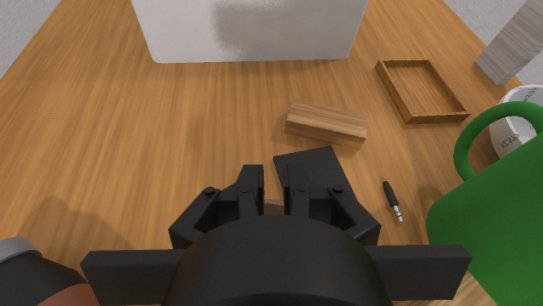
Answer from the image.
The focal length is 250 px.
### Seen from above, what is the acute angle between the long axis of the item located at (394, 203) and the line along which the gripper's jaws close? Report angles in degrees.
84

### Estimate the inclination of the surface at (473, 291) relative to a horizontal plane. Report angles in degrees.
0

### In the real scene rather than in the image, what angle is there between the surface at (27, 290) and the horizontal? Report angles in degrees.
21

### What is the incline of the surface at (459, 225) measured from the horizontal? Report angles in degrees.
90

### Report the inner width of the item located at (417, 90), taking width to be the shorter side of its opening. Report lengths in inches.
2.4

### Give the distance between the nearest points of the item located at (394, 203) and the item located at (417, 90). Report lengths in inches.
3.2

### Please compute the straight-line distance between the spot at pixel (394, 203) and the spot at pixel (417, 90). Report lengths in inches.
6.4

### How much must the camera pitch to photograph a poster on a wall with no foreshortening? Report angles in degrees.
56

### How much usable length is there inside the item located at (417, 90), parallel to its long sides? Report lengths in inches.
3.5

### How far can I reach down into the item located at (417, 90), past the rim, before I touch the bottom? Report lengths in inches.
0.4

